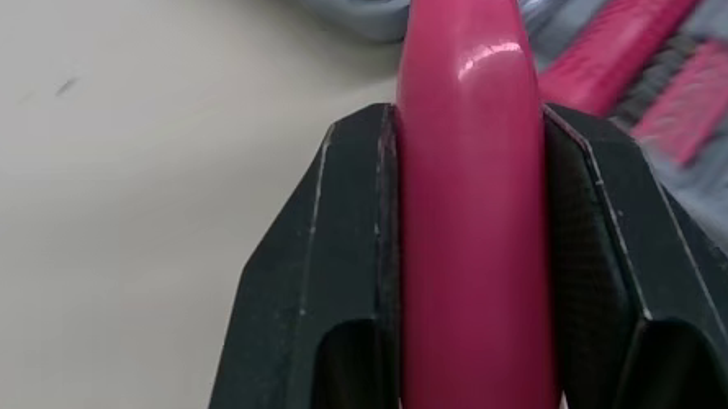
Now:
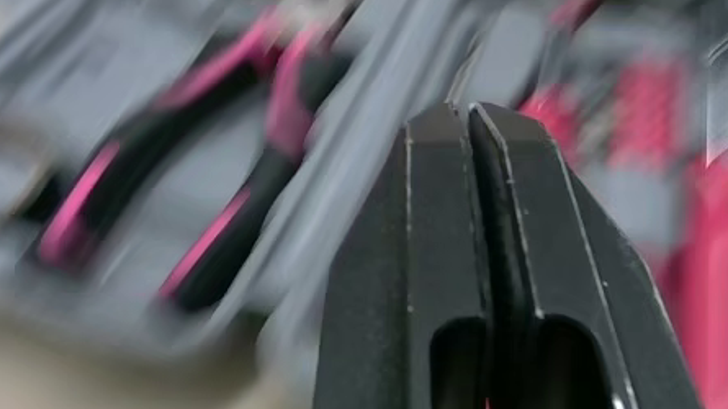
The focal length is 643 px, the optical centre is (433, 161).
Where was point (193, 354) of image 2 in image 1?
[371, 19]
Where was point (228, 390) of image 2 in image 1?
[387, 55]
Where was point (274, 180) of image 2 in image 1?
out of view
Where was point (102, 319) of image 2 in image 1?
out of view
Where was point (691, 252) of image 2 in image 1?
out of view
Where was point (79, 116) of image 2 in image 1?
out of view
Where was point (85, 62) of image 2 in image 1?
out of view
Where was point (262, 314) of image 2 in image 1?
hidden
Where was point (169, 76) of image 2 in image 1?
out of view
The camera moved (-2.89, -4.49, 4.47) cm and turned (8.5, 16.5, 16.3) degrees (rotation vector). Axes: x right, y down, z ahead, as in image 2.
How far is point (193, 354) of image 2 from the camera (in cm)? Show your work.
Same point in image 1: (371, 19)
Lens distortion: small
Corrected for the turn = (371, 19) rotated by (-8.5, -16.5, -16.3) degrees = (151, 160)
Disparity in y = 160 - 354 = -194 px
Pixels from centre = 160 - 161 = -1 px
Depth = (focal length * move down - pixels from centre * move ahead) / disparity = (643 * (-4.49) - (-1) * 4.47) / (-194) = (-2887.07 - (-4.47)) / (-194) = -2882.6 / (-194) = 14.9 cm
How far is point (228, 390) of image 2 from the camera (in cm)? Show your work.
Same point in image 1: (387, 55)
Lens distortion: small
Corrected for the turn = (387, 55) rotated by (-8.5, -16.5, -16.3) degrees = (179, 192)
Disparity in y = 192 - 390 = -198 px
Pixels from centre = 192 - 161 = 31 px
Depth = (focal length * move down - pixels from centre * move ahead) / disparity = (643 * (-4.49) - 31 * 4.47) / (-198) = (-2887.07 - 138.57) / (-198) = -3025.64 / (-198) = 15.3 cm
